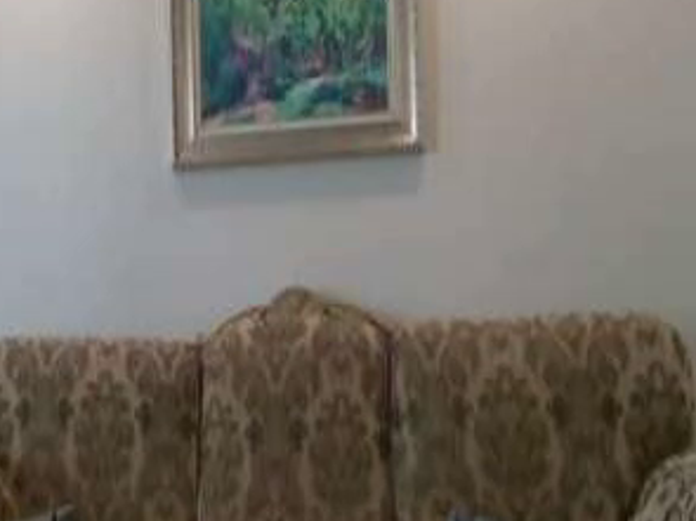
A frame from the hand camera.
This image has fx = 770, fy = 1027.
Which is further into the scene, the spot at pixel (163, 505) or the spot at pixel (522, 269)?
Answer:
the spot at pixel (522, 269)
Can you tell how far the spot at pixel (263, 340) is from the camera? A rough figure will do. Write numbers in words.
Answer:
two hundred thirteen centimetres
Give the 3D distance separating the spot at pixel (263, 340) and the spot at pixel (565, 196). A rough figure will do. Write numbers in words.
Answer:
ninety-six centimetres
